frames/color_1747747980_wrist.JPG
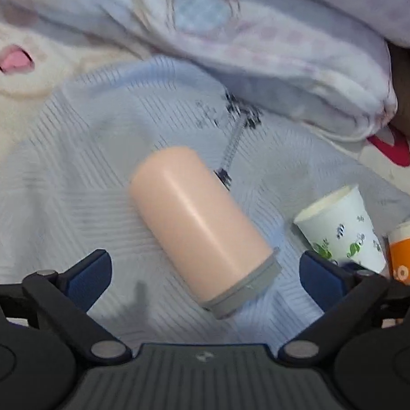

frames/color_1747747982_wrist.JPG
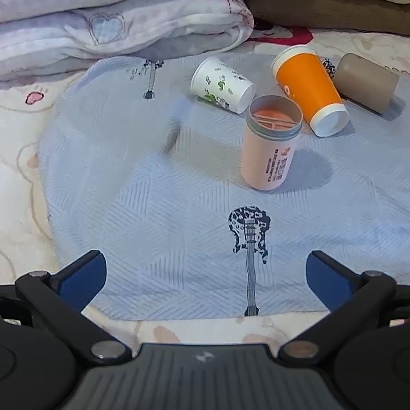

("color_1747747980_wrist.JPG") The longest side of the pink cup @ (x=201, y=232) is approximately 11.6 cm.
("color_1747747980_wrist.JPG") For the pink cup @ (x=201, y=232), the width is 5.7 cm.
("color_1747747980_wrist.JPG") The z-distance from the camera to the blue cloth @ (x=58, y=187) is 22.8 cm.
